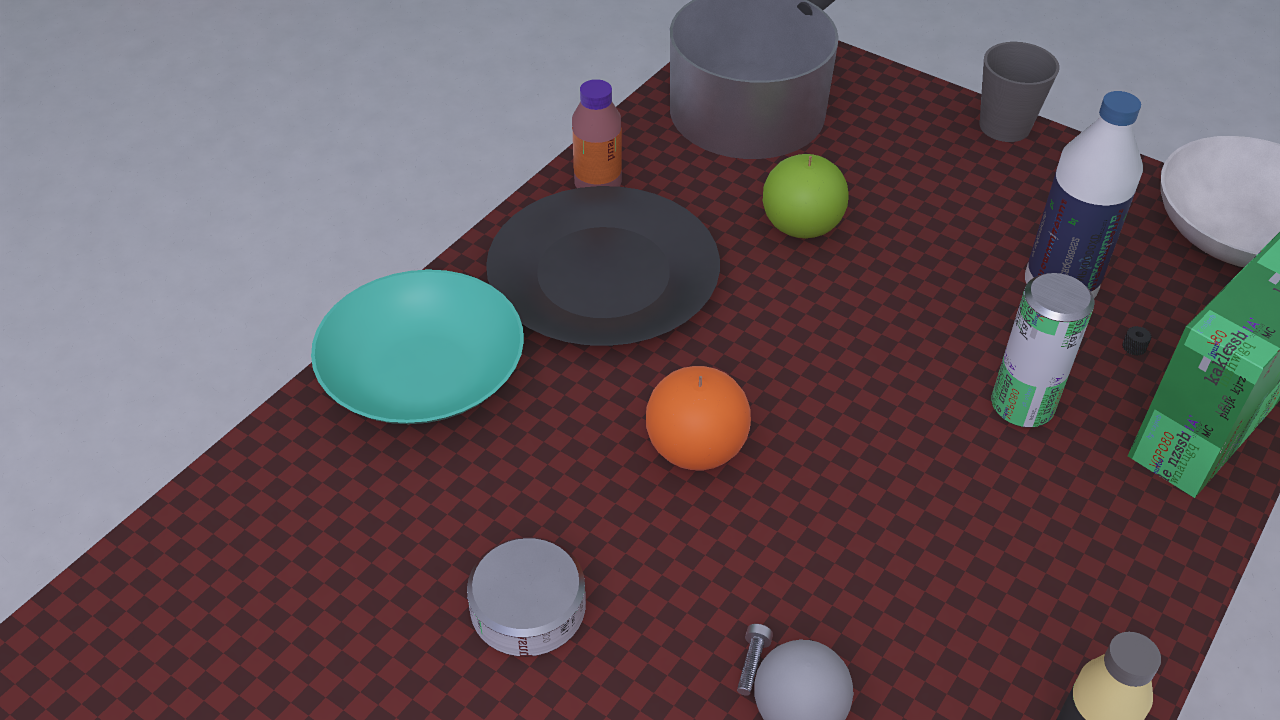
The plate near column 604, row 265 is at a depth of 121.2 centimetres.
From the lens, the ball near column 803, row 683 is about 85.3 centimetres away.
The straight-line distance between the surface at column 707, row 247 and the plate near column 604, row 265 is 9.7 centimetres.
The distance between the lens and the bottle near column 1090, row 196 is 109.3 centimetres.
